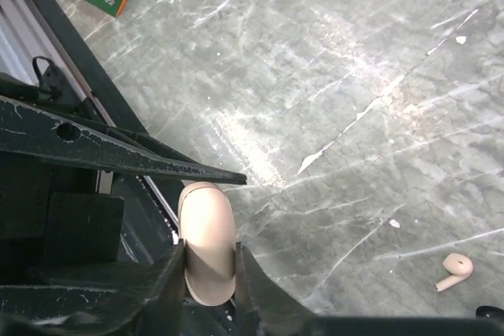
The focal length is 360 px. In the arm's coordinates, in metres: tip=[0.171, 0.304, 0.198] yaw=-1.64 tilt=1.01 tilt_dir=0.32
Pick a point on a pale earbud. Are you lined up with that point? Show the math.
Pale earbud: at (458, 265)
Going straight down, the gripper lands at: (209, 253)
Gap right in the image ≈ 0.094 m
Gap up in the image ≈ -0.019 m
Image right, in the arm's axes = (cos(yaw), sin(yaw)) = (cos(-1.64), sin(-1.64)) = (-0.069, -0.998)
Image up, in the arm's axes = (-sin(yaw), cos(yaw)) = (0.998, -0.069)
Move = gap right × image right + gap up × image up = 0.094 × (-0.069, -0.998) + (-0.019) × (0.998, -0.069) = (-0.025, -0.093) m
Goal = tip + move = (0.171, 0.304) + (-0.025, -0.093) = (0.146, 0.211) m
Distance to move = √((-0.025)² + (-0.093)²) = 0.096 m
Lined up (within 0.02 m)? 0.096 ≥ 0.02, so no
